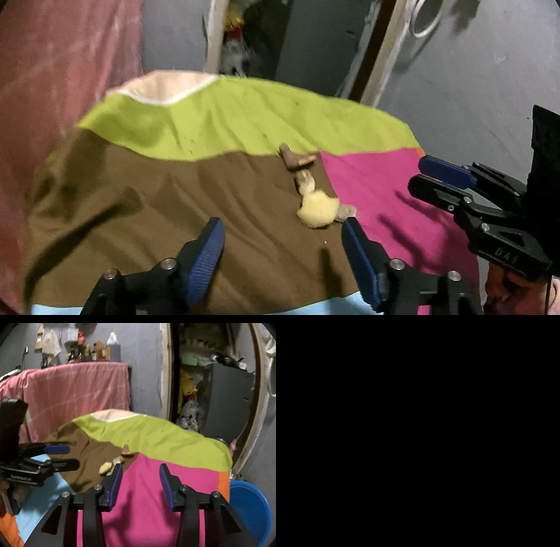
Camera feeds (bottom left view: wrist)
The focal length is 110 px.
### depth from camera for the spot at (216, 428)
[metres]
0.904 metres

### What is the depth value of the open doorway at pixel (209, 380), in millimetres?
816 millimetres

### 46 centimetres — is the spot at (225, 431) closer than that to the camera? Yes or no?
No

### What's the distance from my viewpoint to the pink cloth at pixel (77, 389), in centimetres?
36.3 centimetres

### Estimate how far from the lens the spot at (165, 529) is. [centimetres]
9.9 centimetres

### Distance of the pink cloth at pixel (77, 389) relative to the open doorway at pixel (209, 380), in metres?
1.085 metres

